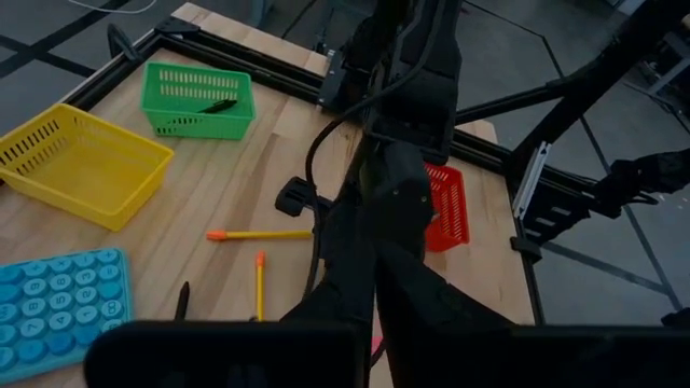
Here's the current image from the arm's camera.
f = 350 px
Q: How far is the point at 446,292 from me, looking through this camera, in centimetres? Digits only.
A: 6.9
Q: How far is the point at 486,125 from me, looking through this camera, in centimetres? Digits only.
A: 83.9
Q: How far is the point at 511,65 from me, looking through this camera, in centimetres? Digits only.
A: 349.6
